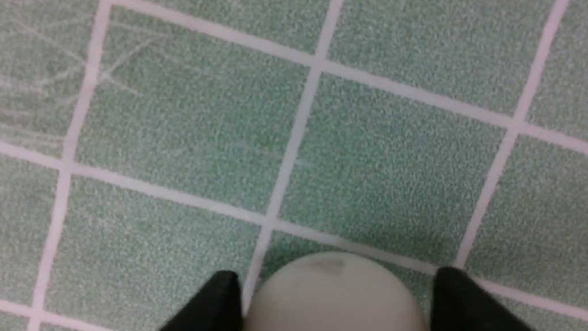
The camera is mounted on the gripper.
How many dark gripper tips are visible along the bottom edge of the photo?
Two dark gripper tips are visible.
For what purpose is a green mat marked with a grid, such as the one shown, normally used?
Protecting a work surface during cutting
What's the z-distance of the spot at pixel (297, 121) from the camera? Use mm.
122
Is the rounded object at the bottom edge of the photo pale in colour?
Yes, the rounded object is pale in colour.
Please tell me the depth of the spot at pixel (63, 290) as seen from the camera. Use mm.
131
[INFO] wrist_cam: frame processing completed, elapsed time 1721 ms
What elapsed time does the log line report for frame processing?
1721 ms
